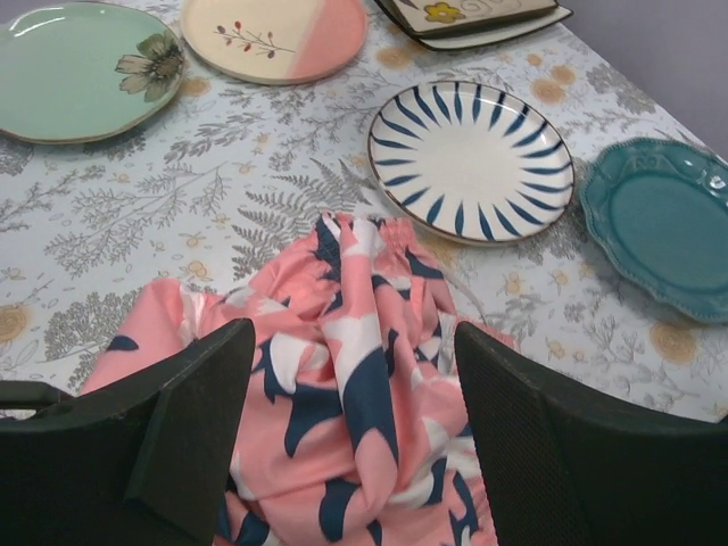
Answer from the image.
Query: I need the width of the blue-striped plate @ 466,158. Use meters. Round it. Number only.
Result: 0.20
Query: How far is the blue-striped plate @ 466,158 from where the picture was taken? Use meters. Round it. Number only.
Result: 0.44
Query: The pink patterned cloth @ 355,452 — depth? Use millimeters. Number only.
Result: 212
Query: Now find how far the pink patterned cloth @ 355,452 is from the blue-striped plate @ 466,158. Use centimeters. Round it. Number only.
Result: 32
